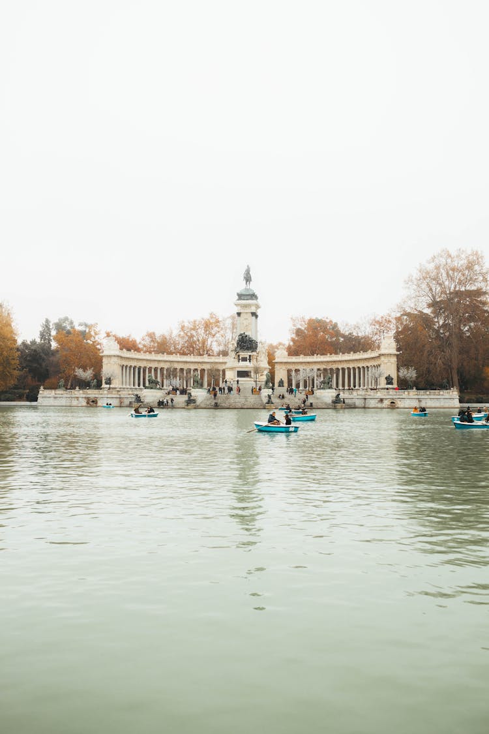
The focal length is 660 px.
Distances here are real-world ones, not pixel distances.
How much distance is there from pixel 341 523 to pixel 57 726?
825 cm

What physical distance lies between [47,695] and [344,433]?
101 feet

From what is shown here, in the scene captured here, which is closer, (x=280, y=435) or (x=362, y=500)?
(x=362, y=500)

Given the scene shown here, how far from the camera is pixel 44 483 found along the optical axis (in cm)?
1775

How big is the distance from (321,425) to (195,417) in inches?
511

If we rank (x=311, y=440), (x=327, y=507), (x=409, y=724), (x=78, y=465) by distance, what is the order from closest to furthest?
(x=409, y=724) → (x=327, y=507) → (x=78, y=465) → (x=311, y=440)

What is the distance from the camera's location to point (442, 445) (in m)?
28.6

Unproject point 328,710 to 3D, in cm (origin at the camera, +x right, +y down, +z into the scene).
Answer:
(71, 290, 554)

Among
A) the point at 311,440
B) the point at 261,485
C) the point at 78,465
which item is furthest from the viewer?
the point at 311,440

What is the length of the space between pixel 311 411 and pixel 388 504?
49.8m

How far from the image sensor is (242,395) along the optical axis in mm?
77625

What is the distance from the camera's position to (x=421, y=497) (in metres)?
15.7

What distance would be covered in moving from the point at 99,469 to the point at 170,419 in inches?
1187

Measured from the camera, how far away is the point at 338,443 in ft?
96.4

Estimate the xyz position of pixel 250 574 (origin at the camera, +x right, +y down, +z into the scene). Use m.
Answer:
(0.09, 2.97, 9.41)

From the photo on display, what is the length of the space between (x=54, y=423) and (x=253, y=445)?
66.2 ft

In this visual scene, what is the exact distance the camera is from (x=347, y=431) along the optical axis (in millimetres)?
37125

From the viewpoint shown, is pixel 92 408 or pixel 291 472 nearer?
pixel 291 472

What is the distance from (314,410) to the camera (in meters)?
69.6

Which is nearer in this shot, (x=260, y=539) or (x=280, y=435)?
(x=260, y=539)

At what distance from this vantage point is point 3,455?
2425 cm

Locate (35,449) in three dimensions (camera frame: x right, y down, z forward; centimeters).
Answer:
(-836, 331, 2627)

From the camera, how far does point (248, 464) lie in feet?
71.4
